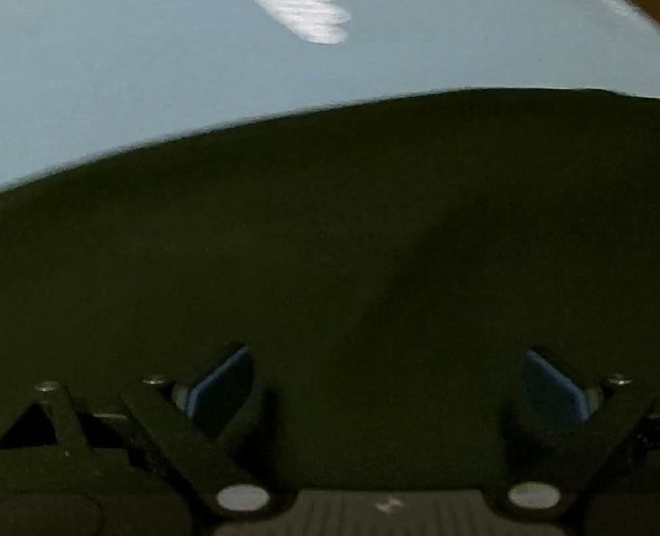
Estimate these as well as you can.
Could you tell me how far apart pixel [542, 26] and pixel [38, 171] really are?
=> ~43.6 cm
Let me know the depth of pixel [39, 38].
=> ~27.0 cm
In this picture, how far from the camera is pixel [324, 182]?
=> ~23.3 cm
How far from the camera would you say pixel [386, 110] is?
=> ~26.6 cm
Pixel [542, 26] or pixel [38, 171]: which one is nearer the camera?
=> pixel [38, 171]
Need depth of pixel [76, 162] from the camera.
=> ~21.9 cm
